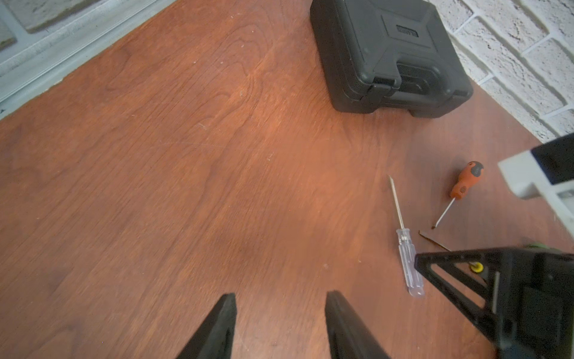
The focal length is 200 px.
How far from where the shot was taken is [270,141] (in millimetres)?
245

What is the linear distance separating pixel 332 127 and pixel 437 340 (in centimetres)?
28.2

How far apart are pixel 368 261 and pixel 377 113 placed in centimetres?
21.5

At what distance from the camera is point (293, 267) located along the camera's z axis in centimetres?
21.2

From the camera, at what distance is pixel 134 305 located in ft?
0.532

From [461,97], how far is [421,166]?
0.382ft

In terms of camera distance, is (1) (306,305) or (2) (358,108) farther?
(2) (358,108)

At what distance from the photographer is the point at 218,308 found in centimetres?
8.0

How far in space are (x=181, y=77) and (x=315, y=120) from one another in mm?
171

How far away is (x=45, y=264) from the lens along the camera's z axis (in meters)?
0.152

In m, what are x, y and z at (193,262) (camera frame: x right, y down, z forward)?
(-0.082, 0.068, 0.184)

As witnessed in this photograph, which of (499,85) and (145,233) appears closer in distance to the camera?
(145,233)

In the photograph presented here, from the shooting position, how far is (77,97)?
0.192 metres

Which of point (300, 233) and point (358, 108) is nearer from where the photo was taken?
point (300, 233)

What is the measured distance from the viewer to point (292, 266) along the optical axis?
0.212 m

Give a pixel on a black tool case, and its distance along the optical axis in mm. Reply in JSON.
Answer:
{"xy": [387, 55], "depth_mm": 263}

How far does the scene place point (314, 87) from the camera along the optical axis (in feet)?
0.960

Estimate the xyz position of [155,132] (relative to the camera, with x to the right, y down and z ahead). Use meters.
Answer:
(-0.130, -0.048, 0.205)
